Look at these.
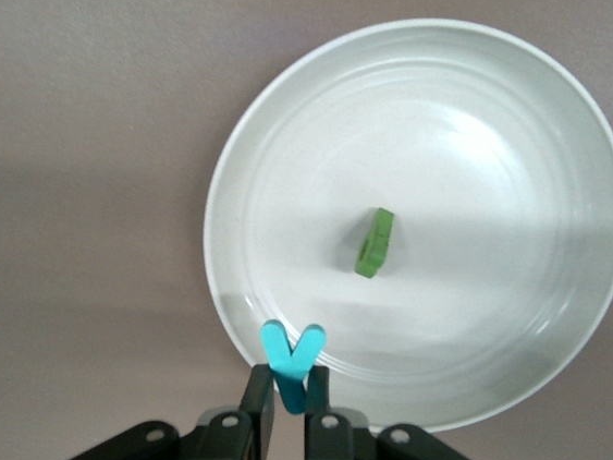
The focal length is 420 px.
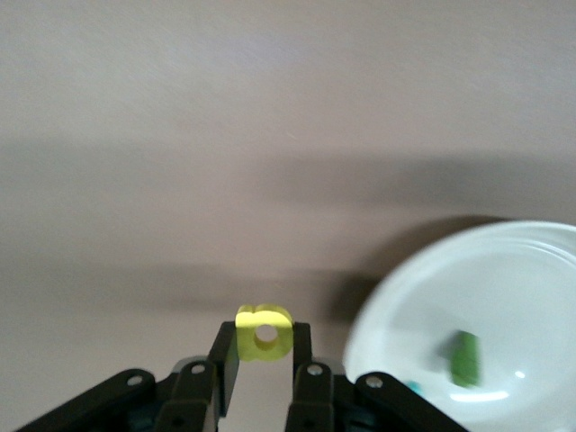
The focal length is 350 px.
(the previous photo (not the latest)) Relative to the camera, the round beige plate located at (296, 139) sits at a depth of 201 millimeters.
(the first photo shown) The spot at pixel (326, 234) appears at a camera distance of 215 millimeters.
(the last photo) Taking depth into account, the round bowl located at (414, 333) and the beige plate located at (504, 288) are 64 millimeters apart.
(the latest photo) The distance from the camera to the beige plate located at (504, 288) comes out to 222 millimeters.
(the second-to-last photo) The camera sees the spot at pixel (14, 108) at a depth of 208 millimeters.
